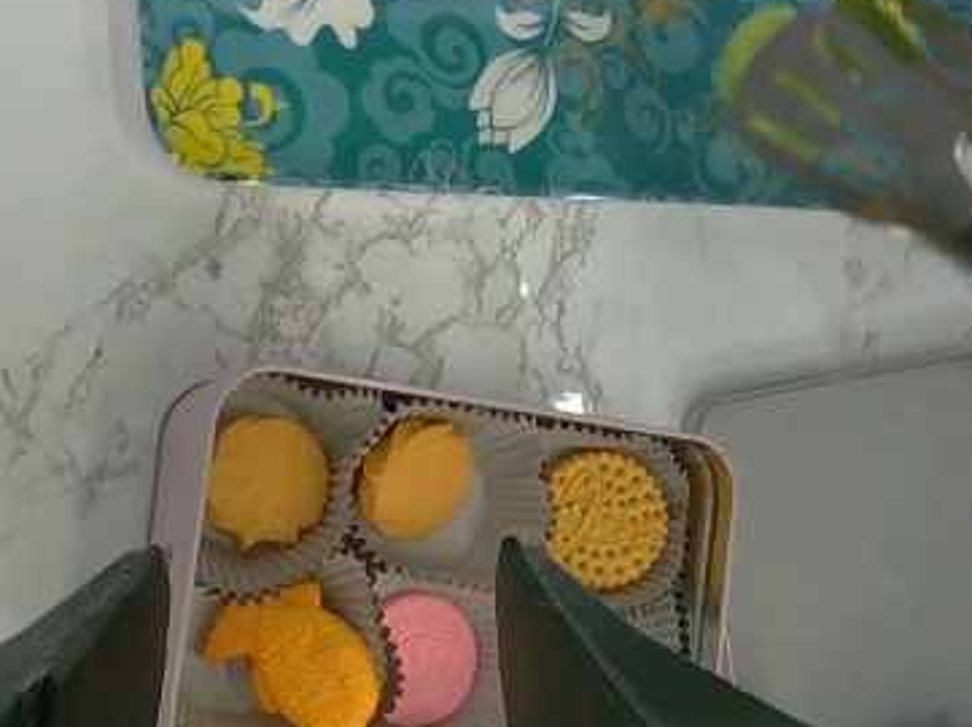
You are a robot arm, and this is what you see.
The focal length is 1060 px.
Question: would 52 cm of forward travel leave the gripper short of the teal flowered rectangular tray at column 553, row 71
(yes/no)
Answer: No

Question: Along the approach vector, what's the offset from the TCP to the lid at column 889, row 615?
Answer: 14.6 cm

Question: quick check: the lid at column 889, row 615 left or right of the tool tip
Answer: Right

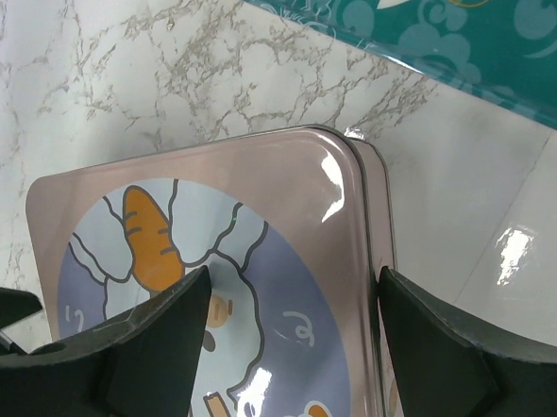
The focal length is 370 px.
Question: would 4 cm of forward travel leave the gripper short of the teal tray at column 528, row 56
(yes/no)
Answer: Yes

Question: quick check: the teal tray left or right of the tool tip
Answer: Right

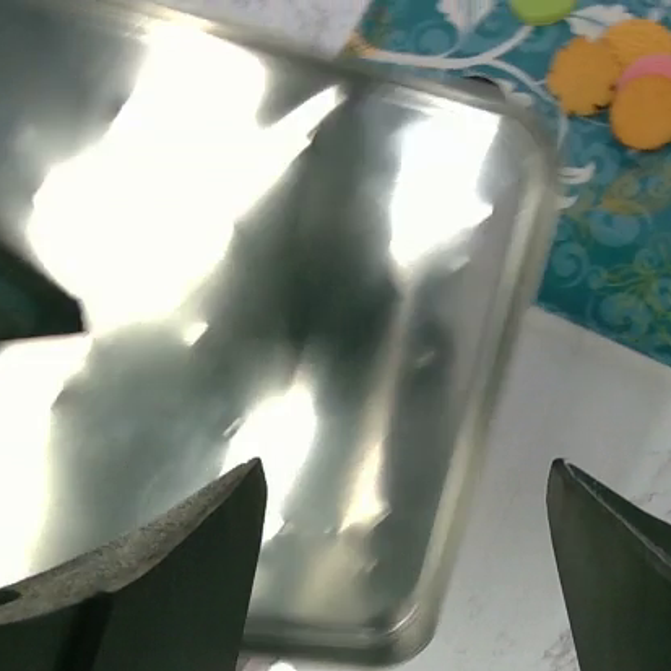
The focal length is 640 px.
Question: would 20 cm of forward travel leave the gripper short of the round orange cookie at column 650, row 106
(yes/no)
Answer: Yes

Question: quick check: the round orange cookie at column 650, row 106 left or right of the tool tip
Answer: Right

